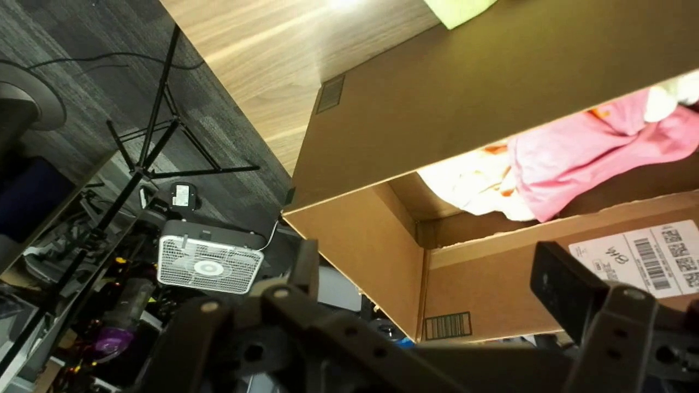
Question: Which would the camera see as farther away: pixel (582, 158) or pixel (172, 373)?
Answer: pixel (582, 158)

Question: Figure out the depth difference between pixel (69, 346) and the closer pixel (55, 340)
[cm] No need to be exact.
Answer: 30

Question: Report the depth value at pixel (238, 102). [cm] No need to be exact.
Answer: 66

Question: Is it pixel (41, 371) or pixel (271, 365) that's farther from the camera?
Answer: pixel (41, 371)

